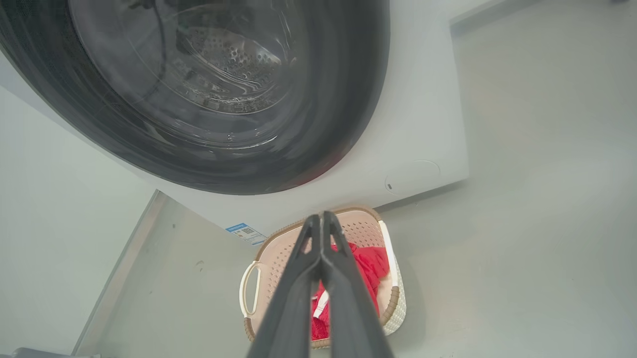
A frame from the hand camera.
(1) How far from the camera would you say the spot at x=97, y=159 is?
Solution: Depth: 0.971 m.
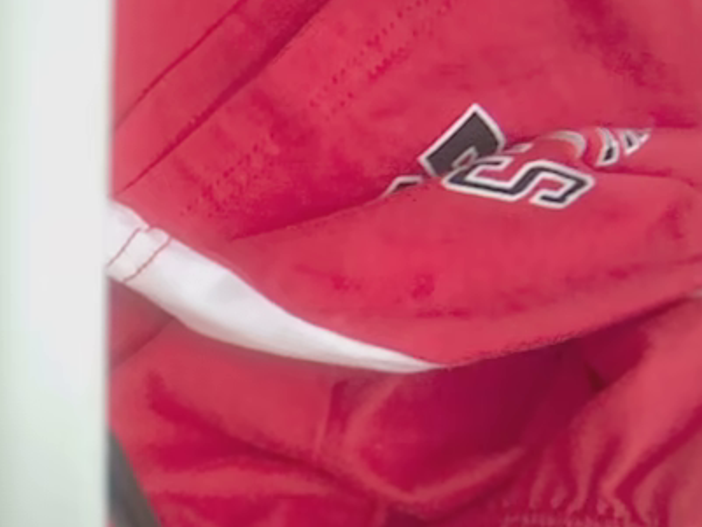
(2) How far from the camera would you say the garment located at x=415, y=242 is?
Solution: Depth: 0.205 m.
